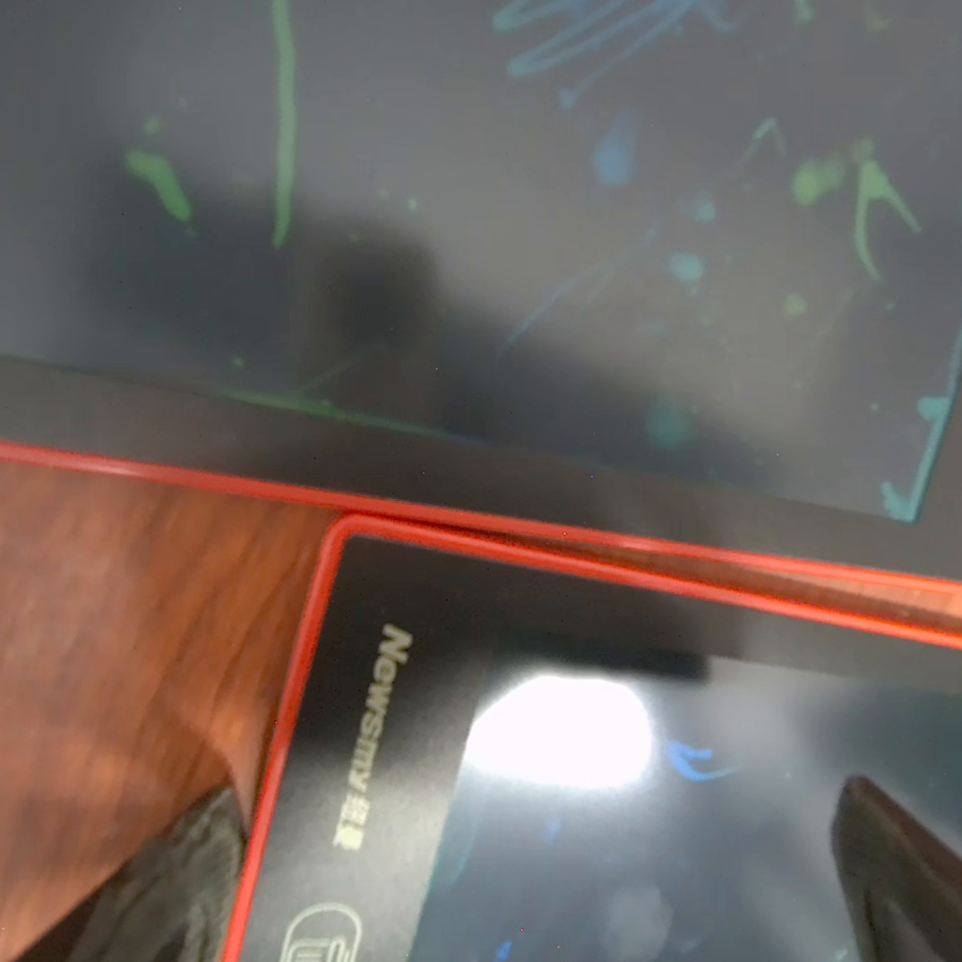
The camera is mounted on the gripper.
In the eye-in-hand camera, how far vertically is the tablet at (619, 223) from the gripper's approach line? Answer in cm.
7.7 up

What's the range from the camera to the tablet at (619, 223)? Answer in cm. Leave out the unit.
8.6

